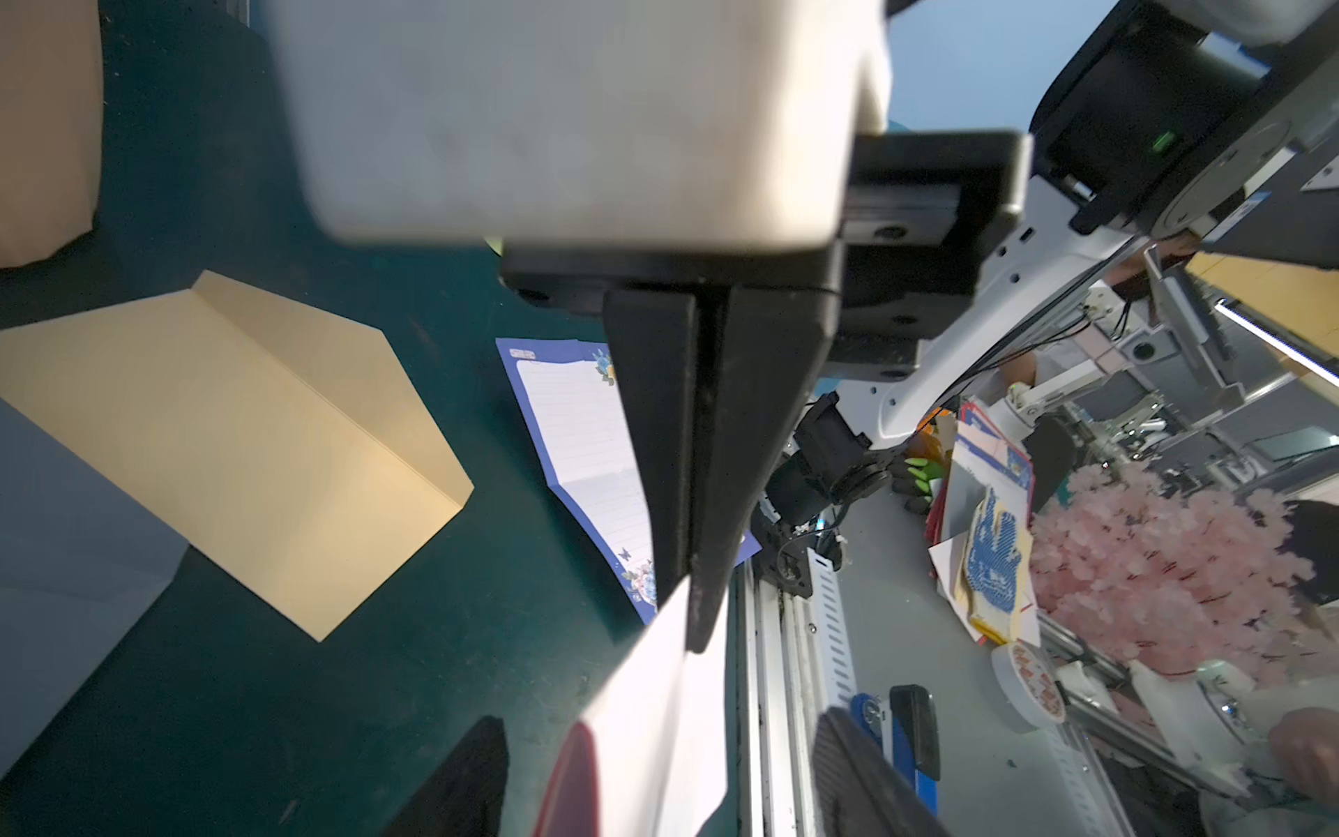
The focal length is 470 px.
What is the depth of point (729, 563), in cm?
11.3
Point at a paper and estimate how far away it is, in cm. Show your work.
Location: (244, 408)
Endpoints: (156, 515), (315, 309)
Size in pixels = √((315 − 156)² + (515 − 309)²) = 260 px
Physical size ≈ 14.2 cm
Distance = focal length × physical size ÷ size in pixels = 470 × 14.2 ÷ 260 = 25.7 cm
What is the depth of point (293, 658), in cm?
22.4
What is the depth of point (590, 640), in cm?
31.1
